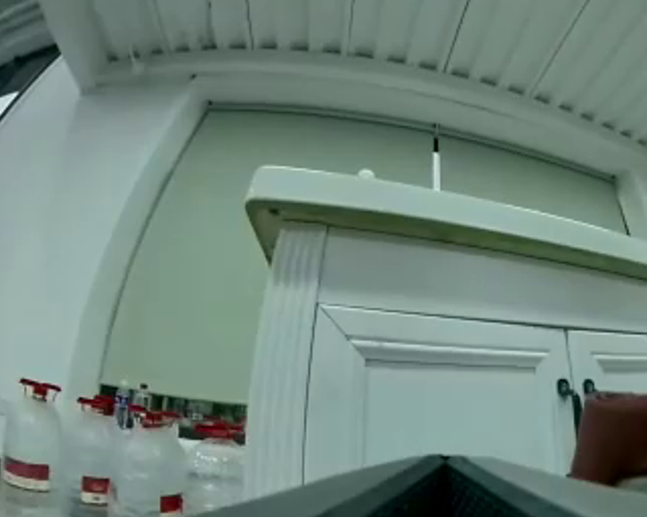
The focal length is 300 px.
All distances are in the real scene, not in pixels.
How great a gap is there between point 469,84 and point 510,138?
0.532m

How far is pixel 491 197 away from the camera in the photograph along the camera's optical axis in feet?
6.065

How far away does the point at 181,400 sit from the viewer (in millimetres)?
1410

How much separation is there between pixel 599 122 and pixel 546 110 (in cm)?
56.2

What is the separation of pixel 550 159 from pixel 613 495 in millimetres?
2797

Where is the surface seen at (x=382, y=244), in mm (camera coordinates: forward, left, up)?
(334, -63, 16)

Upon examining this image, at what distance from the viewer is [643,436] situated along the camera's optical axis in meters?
0.077

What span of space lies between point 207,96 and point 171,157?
654 millimetres

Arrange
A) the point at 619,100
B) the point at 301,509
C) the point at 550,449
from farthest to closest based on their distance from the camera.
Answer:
the point at 619,100
the point at 550,449
the point at 301,509

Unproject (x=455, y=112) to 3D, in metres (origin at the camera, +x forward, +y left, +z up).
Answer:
(2.045, -0.893, 1.118)

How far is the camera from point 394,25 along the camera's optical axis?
186.8 cm

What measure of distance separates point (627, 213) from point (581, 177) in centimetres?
51.9

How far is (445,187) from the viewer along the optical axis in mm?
1894

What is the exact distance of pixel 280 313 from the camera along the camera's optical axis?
30.0 cm

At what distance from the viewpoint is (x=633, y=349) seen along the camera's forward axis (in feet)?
0.811

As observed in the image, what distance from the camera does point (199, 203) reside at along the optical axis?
6.395 ft

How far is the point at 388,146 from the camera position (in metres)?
2.091

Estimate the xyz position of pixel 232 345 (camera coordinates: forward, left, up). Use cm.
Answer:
(151.3, 45.5, -40.8)

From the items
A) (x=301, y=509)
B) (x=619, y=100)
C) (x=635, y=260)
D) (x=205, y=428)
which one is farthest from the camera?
(x=619, y=100)

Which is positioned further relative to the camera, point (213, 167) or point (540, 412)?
point (213, 167)

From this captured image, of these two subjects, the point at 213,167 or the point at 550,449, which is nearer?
the point at 550,449

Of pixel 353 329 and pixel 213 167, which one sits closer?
pixel 353 329

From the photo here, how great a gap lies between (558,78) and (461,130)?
2.851 feet
